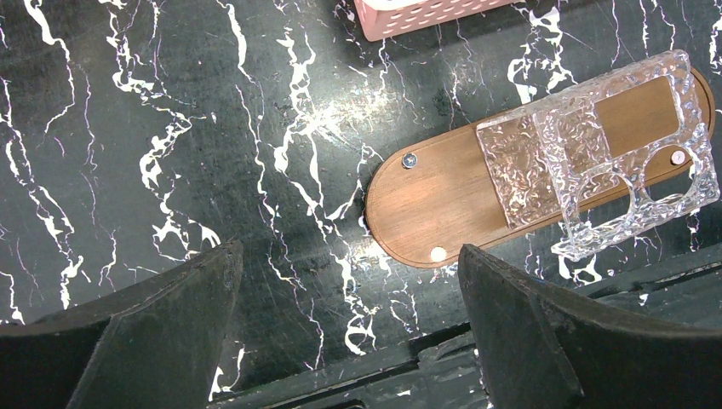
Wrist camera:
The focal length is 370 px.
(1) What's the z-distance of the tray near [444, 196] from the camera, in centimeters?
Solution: approx. 29.3 cm
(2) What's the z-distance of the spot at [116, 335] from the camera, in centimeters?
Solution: approx. 7.2 cm
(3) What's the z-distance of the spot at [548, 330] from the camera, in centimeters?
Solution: approx. 8.1 cm
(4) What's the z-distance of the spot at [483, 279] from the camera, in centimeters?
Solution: approx. 12.2 cm
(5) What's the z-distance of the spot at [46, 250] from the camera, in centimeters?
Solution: approx. 29.6 cm
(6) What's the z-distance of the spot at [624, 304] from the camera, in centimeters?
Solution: approx. 34.6 cm
